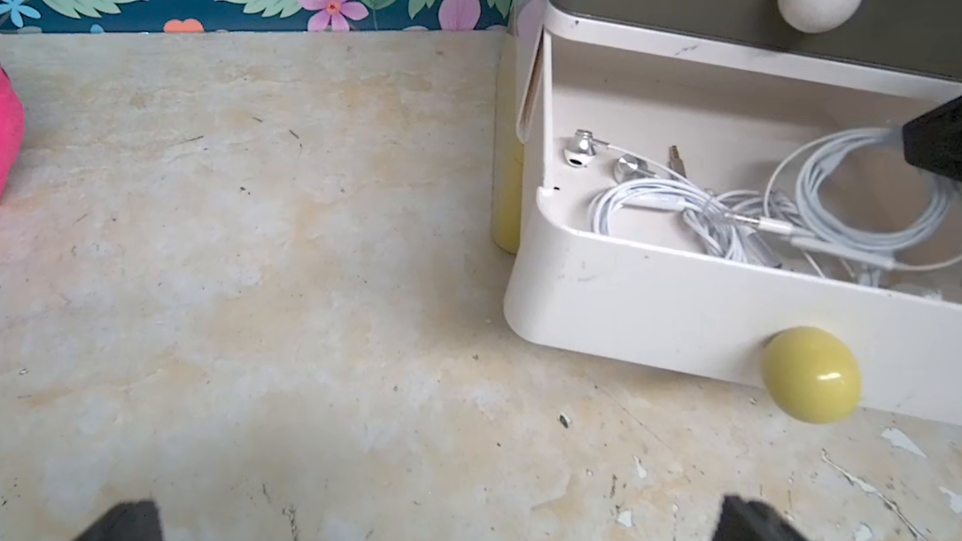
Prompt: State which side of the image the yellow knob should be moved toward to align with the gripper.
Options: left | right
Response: left

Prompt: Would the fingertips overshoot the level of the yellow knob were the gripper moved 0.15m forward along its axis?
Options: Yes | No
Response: Yes

